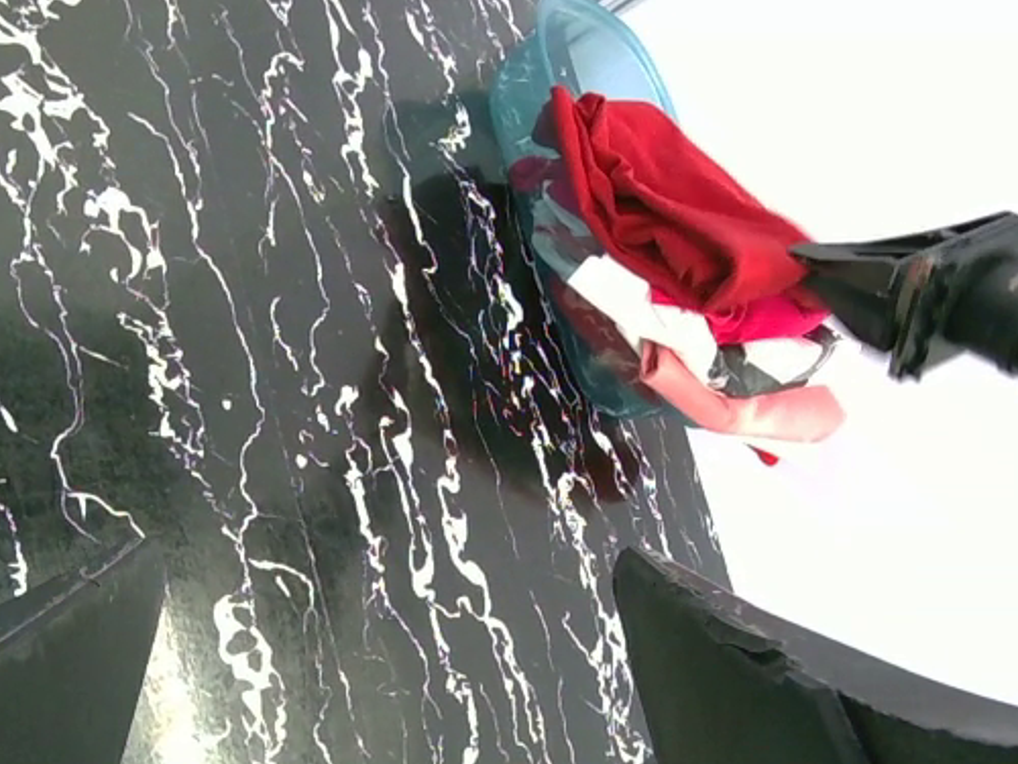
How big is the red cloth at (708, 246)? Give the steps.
Actual size ≈ 25.8 cm
Edges: (548, 108), (805, 331)
Apparent size = √((805 − 548)² + (331 − 108)²) = 340 px
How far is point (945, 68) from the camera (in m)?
0.667
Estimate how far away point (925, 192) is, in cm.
68.7
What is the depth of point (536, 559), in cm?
53.1
